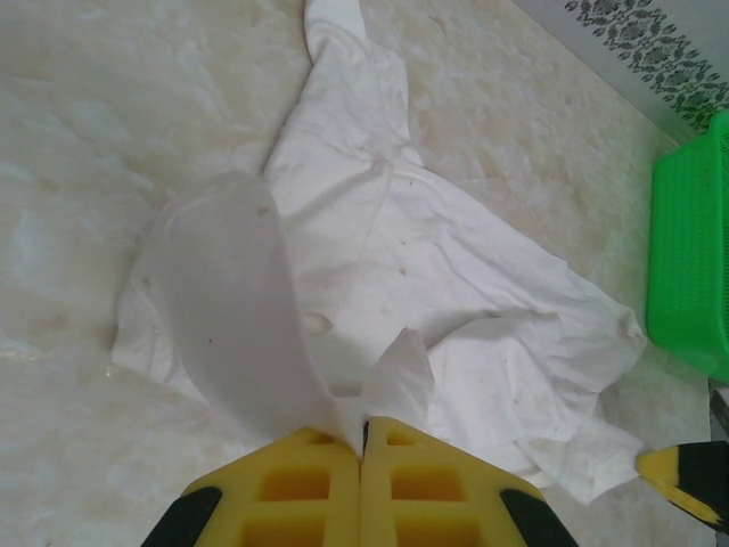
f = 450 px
[request] Let me know the depth of the basket near [689, 262].
Options: 117 cm | 57 cm | 239 cm | 489 cm
[reply] 57 cm
[request] Find the distance between the table near [91, 114] and the t-shirt near [422, 251].
Options: 17 cm | 71 cm | 28 cm | 44 cm
[reply] 28 cm
[request] Depth of the table near [91, 114] from the viewer?
Options: 29 cm | 15 cm
[reply] 29 cm
